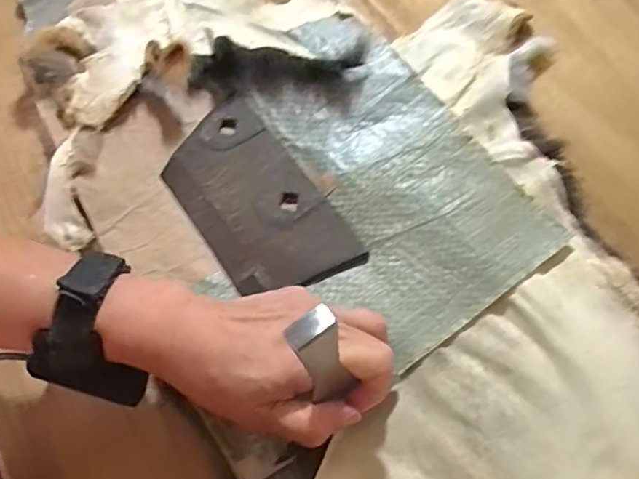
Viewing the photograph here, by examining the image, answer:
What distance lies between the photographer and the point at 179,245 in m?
0.425

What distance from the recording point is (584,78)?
1.534 feet

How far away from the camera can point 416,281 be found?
0.398 meters

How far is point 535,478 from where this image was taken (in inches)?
13.49

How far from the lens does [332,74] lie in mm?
452

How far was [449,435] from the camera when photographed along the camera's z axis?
0.356 metres

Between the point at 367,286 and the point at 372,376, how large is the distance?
0.096m

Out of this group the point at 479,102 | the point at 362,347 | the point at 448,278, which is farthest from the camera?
the point at 479,102

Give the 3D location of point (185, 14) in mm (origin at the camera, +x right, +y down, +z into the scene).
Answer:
(-113, -190, 487)

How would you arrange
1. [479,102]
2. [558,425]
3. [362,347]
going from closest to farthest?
[362,347] < [558,425] < [479,102]

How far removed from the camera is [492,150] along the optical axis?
43.7 cm

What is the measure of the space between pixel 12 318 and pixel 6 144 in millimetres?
229

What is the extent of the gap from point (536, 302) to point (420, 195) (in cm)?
11.0

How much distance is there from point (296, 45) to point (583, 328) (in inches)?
12.03

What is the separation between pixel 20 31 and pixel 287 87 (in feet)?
0.868

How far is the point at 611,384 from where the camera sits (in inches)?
13.98

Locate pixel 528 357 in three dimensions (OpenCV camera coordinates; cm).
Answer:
(13.6, 7.7, 37.0)

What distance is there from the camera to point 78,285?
0.309 m

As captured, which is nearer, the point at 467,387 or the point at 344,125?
the point at 467,387

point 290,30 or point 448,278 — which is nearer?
point 448,278

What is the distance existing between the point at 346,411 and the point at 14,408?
0.239m

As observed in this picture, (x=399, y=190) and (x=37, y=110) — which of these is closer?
(x=399, y=190)

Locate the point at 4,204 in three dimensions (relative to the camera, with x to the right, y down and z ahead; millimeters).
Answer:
(-249, -28, 459)
